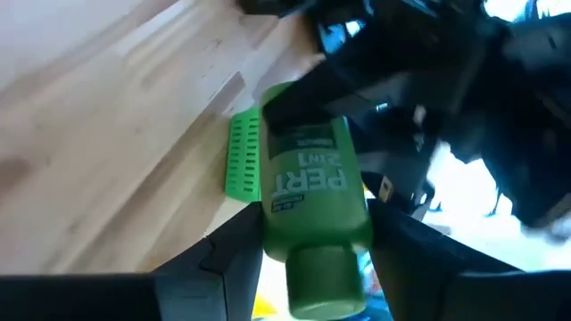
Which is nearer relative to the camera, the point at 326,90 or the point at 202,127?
the point at 326,90

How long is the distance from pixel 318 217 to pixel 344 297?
23 millimetres

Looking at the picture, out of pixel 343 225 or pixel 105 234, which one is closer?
pixel 343 225

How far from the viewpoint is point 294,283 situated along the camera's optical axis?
8.6cm

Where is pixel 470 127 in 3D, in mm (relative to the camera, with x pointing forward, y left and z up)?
(135, -84, 16)

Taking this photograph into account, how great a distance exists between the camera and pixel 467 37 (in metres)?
0.092

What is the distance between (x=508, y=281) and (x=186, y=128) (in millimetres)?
260

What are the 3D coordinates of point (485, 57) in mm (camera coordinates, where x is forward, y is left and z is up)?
(116, -78, 42)

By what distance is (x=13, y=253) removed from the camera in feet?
0.528

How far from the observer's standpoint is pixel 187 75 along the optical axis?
265mm

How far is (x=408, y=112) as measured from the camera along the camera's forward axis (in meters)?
0.159

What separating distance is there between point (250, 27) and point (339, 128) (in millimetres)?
282

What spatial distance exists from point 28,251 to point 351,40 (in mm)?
210

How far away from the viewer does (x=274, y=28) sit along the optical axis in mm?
389

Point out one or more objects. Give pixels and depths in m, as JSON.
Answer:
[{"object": "green tray", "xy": [243, 156], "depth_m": 0.287}]

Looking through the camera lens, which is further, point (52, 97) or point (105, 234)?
point (105, 234)

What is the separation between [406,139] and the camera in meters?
0.148

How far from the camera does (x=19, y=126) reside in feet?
0.529
